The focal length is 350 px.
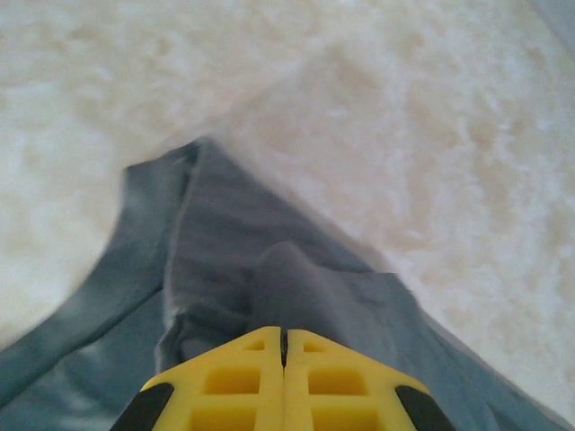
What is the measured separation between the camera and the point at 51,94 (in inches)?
8.12

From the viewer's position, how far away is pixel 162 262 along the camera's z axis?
212mm

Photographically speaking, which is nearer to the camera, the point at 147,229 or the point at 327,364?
the point at 327,364

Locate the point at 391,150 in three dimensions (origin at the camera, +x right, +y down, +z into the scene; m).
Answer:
(0.091, -0.057, 0.294)

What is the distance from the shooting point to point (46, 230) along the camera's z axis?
0.195 metres

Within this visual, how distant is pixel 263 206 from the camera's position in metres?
0.244

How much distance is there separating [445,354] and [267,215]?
179mm

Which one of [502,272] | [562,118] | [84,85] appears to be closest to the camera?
[84,85]

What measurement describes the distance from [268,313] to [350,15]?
256mm

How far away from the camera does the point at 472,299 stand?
0.992 ft

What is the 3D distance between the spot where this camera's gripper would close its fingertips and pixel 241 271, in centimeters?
13.4

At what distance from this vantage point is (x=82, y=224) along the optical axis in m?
0.202

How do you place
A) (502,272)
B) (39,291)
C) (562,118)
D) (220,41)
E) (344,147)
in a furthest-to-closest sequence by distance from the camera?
(562,118) > (502,272) > (344,147) > (220,41) > (39,291)

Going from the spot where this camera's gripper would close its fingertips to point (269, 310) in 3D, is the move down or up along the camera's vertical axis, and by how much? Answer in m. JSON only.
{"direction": "down", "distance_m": 0.021}

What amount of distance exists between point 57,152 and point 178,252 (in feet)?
0.296

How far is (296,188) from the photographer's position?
0.256 metres

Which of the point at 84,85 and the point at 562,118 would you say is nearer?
the point at 84,85

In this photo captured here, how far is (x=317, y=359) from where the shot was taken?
0.074 metres

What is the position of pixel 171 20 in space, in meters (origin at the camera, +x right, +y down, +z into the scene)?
(-0.076, -0.136, 0.240)

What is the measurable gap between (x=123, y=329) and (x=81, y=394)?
0.038 m

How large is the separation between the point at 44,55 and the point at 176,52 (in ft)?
0.255

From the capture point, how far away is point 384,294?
264 millimetres

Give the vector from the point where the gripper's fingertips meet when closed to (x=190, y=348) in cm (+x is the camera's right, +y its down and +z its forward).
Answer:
(-5.3, 4.0, 10.7)

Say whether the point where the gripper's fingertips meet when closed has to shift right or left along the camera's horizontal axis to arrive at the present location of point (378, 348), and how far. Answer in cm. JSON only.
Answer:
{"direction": "right", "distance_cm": 6.7}

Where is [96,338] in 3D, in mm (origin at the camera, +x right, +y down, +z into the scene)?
(-102, 66, 194)

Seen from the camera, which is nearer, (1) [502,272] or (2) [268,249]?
(2) [268,249]

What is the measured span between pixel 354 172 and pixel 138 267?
170 mm
